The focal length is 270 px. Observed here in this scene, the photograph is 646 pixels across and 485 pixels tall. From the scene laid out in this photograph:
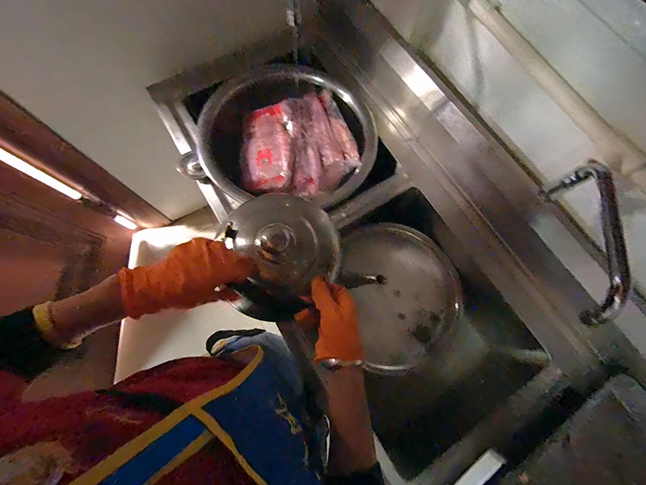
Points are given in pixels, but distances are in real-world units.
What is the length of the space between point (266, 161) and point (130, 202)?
0.804 m

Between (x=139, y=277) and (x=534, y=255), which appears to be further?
(x=534, y=255)

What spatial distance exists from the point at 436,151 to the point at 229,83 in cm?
58.0

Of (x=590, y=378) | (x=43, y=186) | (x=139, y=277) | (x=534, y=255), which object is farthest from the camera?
(x=43, y=186)

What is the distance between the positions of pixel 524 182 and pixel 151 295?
80.7 cm

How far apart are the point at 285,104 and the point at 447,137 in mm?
439

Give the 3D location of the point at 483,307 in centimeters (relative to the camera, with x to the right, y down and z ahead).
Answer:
(42.2, 16.8, 71.1)

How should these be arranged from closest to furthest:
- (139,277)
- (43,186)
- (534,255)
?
(139,277) → (534,255) → (43,186)

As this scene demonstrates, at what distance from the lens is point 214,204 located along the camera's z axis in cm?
69.8

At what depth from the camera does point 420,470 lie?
53.7cm

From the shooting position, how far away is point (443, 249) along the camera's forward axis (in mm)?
770

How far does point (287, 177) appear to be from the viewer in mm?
700

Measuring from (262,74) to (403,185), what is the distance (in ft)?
1.628

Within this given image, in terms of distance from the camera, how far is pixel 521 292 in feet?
2.238

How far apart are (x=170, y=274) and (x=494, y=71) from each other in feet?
2.439

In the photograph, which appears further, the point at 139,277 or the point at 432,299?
the point at 432,299

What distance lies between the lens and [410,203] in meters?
0.742

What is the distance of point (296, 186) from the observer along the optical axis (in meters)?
0.710

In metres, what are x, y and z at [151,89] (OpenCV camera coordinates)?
(-0.469, -0.418, 0.740)

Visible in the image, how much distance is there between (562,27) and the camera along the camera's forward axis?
0.517 meters

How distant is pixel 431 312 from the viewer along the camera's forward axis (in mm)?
744

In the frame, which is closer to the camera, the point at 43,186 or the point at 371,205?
the point at 371,205

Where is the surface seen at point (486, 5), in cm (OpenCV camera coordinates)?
(30.7, -44.5, 50.9)
